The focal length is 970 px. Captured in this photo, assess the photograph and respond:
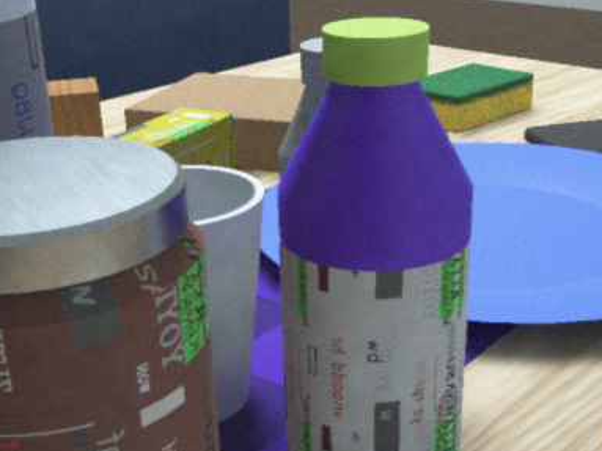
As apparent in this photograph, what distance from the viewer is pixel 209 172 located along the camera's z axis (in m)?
0.378

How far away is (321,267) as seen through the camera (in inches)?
10.85

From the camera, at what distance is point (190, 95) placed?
69.9cm

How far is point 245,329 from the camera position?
35.9cm

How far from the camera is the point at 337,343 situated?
0.282 m

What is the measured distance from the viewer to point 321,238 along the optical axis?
10.72 inches

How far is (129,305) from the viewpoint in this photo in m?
0.221
